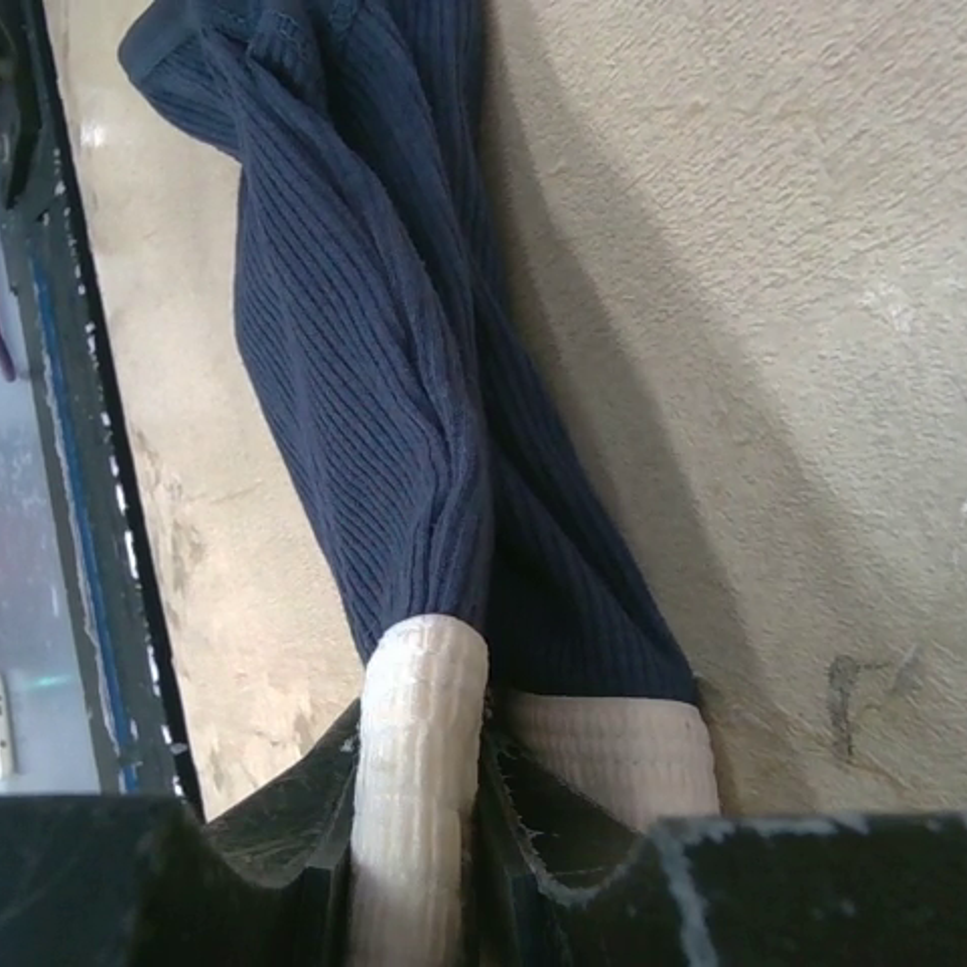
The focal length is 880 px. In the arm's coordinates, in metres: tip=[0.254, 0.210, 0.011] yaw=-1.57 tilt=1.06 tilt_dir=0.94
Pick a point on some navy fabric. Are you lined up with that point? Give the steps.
Navy fabric: pixel (323, 85)
Spot straight below the gripper: (478, 692)
Error right in the picture ≈ -0.020 m
Error up in the picture ≈ 0.101 m
Picture right, in the arm's axes = (cos(yaw), sin(yaw)) = (cos(-1.57), sin(-1.57)) = (0.001, -1.000)
Picture up, in the arm's axes = (-sin(yaw), cos(yaw)) = (1.000, 0.001)
Move = error right × picture right + error up × picture up = -0.020 × (0.001, -1.000) + 0.101 × (1.000, 0.001) = (0.101, 0.020) m
Target = tip + move = (0.254, 0.210) + (0.101, 0.020) = (0.355, 0.230) m
Distance to move = √(0.101² + 0.020²) = 0.103 m
Lined up (within 0.02 m)? 0.103 ≥ 0.02, so no
